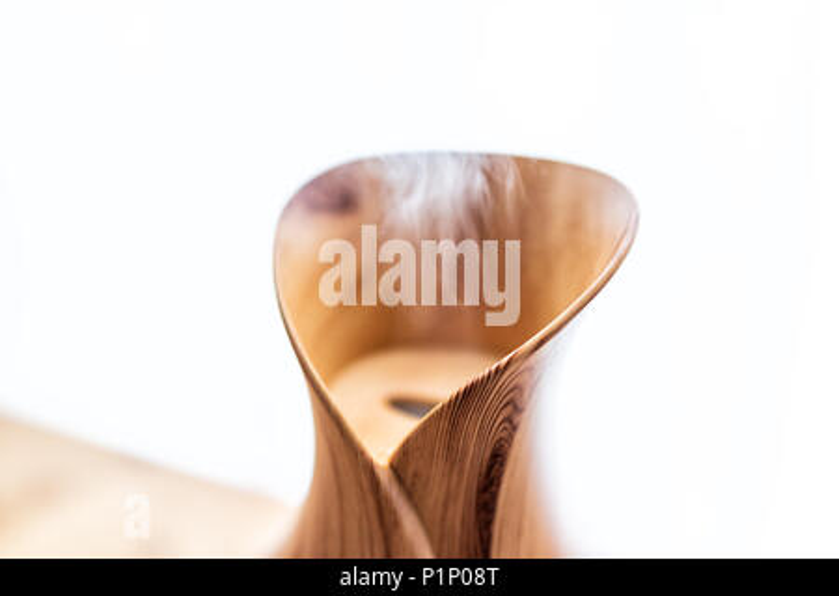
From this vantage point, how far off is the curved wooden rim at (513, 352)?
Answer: 15.4 centimeters
